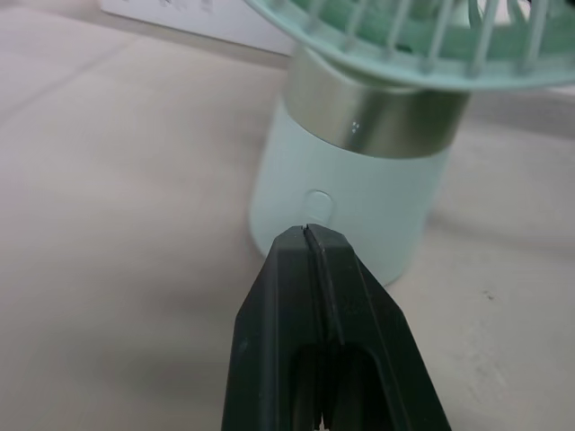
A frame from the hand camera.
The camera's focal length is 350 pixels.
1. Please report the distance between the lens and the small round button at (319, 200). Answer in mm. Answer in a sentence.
It's roughly 115 millimeters from the lens.
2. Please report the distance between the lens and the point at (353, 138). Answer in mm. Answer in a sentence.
It's roughly 105 millimeters from the lens.
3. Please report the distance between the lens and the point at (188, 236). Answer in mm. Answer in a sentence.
It's roughly 157 millimeters from the lens.
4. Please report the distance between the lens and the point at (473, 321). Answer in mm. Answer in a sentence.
It's roughly 140 millimeters from the lens.
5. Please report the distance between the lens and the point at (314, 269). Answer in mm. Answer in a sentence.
It's roughly 71 millimeters from the lens.
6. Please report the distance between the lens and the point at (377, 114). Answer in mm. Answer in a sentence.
It's roughly 99 millimeters from the lens.
